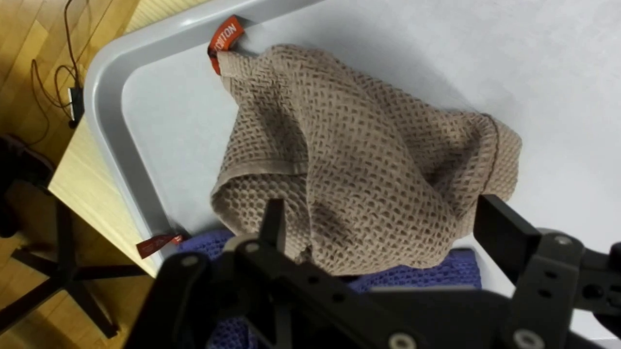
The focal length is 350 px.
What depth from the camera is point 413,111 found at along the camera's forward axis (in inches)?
7.74

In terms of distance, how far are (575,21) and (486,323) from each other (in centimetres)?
18.5

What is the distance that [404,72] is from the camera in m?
0.216

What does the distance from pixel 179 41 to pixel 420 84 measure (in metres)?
0.160

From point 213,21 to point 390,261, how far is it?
0.177 meters

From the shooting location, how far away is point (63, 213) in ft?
4.241

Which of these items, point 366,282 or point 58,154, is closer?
point 366,282

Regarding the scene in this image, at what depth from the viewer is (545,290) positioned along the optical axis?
0.273ft

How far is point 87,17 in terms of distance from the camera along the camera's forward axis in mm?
1074

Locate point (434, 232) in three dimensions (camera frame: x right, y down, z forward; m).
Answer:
(0.059, 0.030, 0.171)

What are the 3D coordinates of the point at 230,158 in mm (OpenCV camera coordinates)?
(-48, -7, 203)

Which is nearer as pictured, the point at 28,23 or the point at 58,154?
the point at 28,23

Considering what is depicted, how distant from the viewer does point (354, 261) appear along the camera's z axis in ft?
0.580

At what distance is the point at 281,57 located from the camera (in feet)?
0.584

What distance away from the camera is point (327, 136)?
0.569 ft

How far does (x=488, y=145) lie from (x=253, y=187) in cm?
12.8
